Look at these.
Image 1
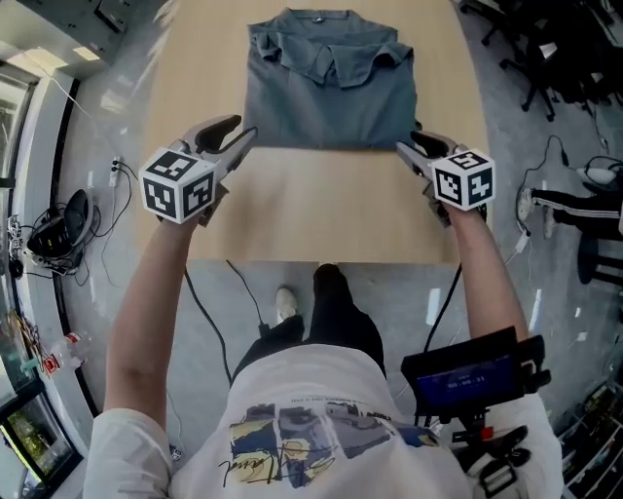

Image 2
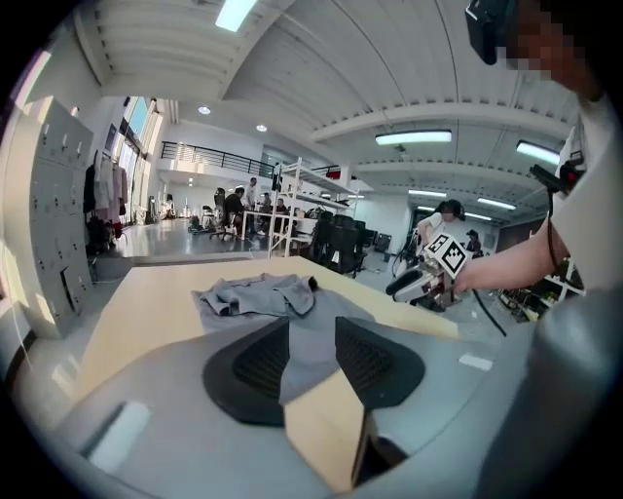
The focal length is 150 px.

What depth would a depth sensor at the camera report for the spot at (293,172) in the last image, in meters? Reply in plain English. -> The spot at (293,172) in the last image is at a depth of 2.55 metres.
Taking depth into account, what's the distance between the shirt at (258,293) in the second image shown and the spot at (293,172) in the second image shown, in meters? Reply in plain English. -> The shirt at (258,293) in the second image shown and the spot at (293,172) in the second image shown sit about 2.64 metres from each other.
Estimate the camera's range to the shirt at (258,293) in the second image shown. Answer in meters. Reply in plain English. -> The distance between the camera and the shirt at (258,293) in the second image shown comes out to 0.40 metres.
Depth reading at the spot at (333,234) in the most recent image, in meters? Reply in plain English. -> The spot at (333,234) in the most recent image sits 2.09 metres from the camera.
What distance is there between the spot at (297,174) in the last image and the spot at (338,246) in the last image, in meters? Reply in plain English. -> Between the spot at (297,174) in the last image and the spot at (338,246) in the last image, the distance is 1.30 metres.
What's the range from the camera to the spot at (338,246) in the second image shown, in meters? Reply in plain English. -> From the look of it, the spot at (338,246) in the second image shown is 2.06 metres from the camera.
